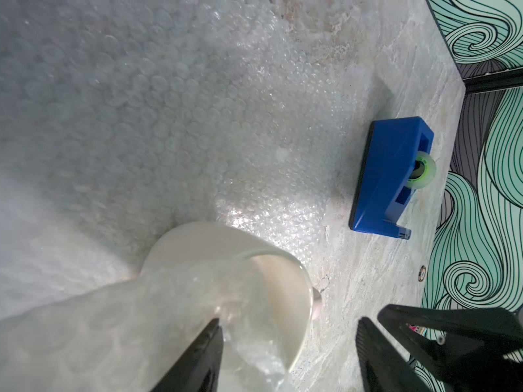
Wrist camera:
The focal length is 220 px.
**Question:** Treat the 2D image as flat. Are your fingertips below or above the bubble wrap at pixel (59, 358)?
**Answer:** In the 2D image, the fingertips are above the bubble wrap at pixel (59, 358).

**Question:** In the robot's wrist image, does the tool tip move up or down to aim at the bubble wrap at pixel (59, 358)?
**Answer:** Pointing the TCP at the bubble wrap at pixel (59, 358) means moving it in the image down.

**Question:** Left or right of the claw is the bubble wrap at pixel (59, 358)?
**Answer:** Horizontally, the bubble wrap at pixel (59, 358) is offset from the gripper to the left.

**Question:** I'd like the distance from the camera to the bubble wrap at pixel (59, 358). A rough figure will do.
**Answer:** The scene depth at the bubble wrap at pixel (59, 358) is 0.13 meters.

